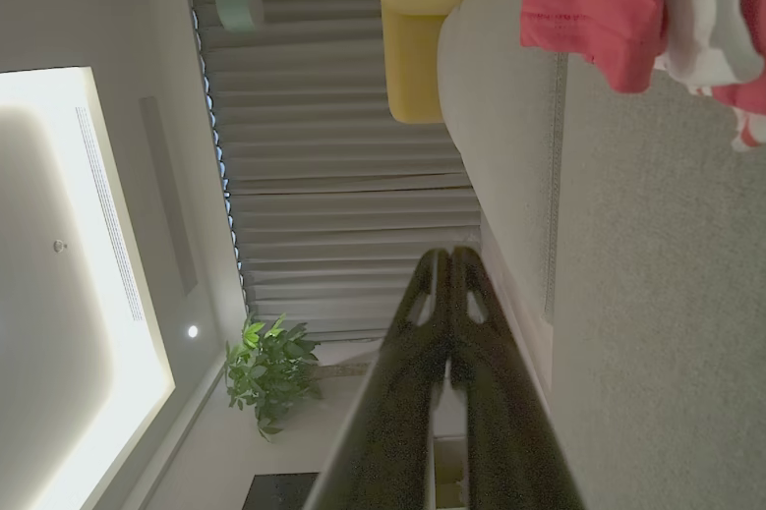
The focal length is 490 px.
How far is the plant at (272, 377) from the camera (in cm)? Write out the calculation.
Physical size ≈ 58.2 cm
Edge pixels: (226, 382), (312, 374)
Size in pixels = √((312 − 226)² + (382 − 374)²) = 86 px
Distance from the camera = focal length × physical size ÷ size in pixels = 490 × 58.2 ÷ 86 = 331.6 cm
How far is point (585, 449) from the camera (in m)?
0.328
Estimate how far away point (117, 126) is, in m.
2.851
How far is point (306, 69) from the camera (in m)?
3.439
